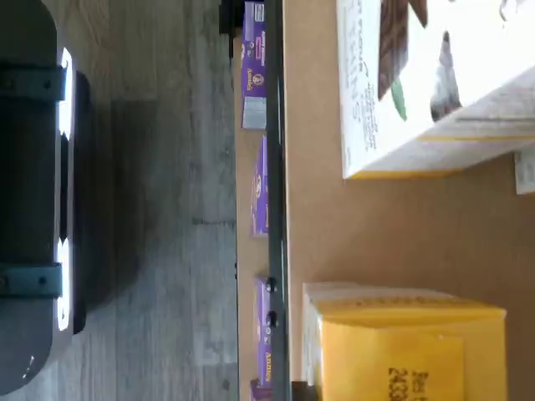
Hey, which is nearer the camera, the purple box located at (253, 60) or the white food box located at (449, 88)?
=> the white food box
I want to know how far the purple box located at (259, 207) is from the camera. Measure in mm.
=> about 734 millimetres
